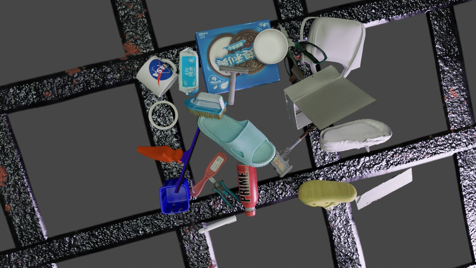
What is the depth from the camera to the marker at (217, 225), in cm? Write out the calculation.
Edge pixels: (198, 231), (236, 217)
Physical size across the line of sight ~ 13.6 cm
Apparent size = sqrt((236 - 198)**2 + (231 - 217)**2) = 40 px
Focal length ~ 340 px
Depth = focal length * physical size / apparent size = 340 * 13.6 / 40 = 115.6 cm
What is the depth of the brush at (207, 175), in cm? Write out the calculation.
Edge pixels: (224, 153), (192, 197)
Physical size across the line of sight ~ 17.7 cm
Apparent size = sqrt((224 - 192)**2 + (197 - 153)**2) = 54 px
Depth = focal length * physical size / apparent size = 340 * 17.7 / 54 = 111.4 cm
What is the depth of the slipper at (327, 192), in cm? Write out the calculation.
Edge pixels: (297, 191), (356, 196)
Physical size across the line of sight ~ 19.8 cm
Apparent size = sqrt((356 - 297)**2 + (196 - 191)**2) = 59 px
Depth = focal length * physical size / apparent size = 340 * 19.8 / 59 = 114.1 cm
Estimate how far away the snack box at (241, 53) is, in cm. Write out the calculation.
Edge pixels: (203, 77), (277, 64)
Physical size across the line of sight ~ 23.7 cm
Apparent size = sqrt((277 - 203)**2 + (77 - 64)**2) = 75 px
Depth = focal length * physical size / apparent size = 340 * 23.7 / 75 = 107.4 cm
